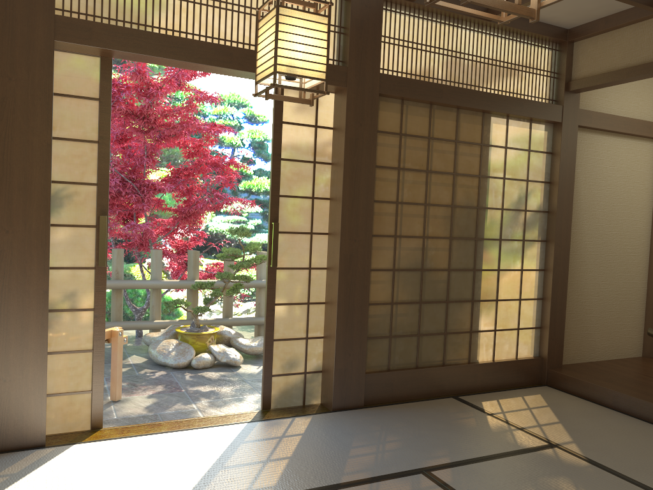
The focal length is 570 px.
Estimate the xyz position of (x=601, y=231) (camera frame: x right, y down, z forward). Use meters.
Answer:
(2.49, -0.12, 5.13)

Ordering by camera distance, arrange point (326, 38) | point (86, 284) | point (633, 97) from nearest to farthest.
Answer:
point (326, 38) → point (86, 284) → point (633, 97)

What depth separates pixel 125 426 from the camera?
11.5ft

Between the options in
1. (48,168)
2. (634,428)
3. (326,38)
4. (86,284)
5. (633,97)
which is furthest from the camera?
(633,97)

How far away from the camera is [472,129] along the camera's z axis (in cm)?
444

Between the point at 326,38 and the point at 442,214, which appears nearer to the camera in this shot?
the point at 326,38

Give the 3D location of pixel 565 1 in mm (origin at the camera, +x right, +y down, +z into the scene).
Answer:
(1750, -1778, 4133)

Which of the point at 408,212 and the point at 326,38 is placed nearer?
the point at 326,38

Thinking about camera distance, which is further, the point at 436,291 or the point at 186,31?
the point at 436,291

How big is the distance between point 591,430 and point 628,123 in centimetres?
285

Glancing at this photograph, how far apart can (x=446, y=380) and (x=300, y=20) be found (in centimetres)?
315

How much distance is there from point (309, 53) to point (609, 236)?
4.10 metres

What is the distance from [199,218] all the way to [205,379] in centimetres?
269

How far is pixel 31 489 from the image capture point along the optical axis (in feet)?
8.70

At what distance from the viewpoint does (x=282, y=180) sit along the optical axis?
388cm

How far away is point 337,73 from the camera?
3.79 m

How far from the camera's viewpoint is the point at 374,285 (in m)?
4.13

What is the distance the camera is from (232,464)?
3.01 metres

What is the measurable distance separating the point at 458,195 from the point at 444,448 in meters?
1.94

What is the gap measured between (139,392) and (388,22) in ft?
11.1

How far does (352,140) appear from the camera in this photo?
12.7ft

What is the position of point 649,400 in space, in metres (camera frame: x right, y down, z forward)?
(2.32, 1.12, 4.07)

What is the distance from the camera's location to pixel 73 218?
3.32 meters
